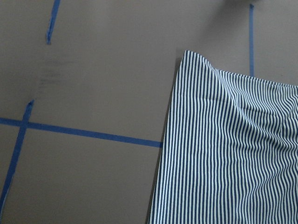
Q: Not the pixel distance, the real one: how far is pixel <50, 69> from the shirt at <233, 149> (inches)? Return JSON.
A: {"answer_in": 13.7}
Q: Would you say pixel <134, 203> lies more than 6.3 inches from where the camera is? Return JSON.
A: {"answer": true}
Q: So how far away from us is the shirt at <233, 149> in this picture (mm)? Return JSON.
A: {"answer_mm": 397}
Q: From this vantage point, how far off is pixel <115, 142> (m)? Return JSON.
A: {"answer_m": 0.358}
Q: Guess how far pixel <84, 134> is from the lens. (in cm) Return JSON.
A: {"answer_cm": 35.0}
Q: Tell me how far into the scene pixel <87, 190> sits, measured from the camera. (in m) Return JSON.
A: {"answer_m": 0.333}
